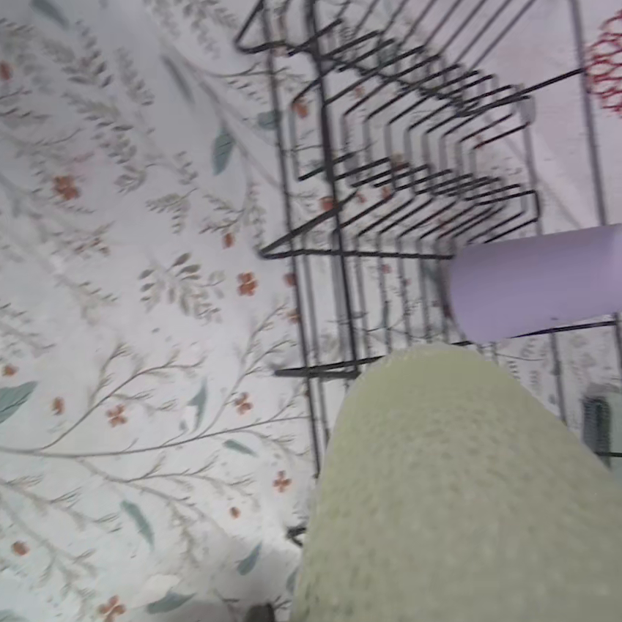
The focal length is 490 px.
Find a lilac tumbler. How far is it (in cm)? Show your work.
Pixel: (535, 283)
Edge pixels: (535, 237), (554, 326)
Size in pixels = sqrt((554 - 535)**2 + (326 - 237)**2) = 91 px
Actual size ~ 7.0 cm
Depth = focal length * actual size / size in pixels = 490 * 7.0 / 91 = 37.7 cm
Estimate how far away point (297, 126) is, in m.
0.393
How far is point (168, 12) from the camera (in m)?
0.334
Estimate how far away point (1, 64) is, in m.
0.271
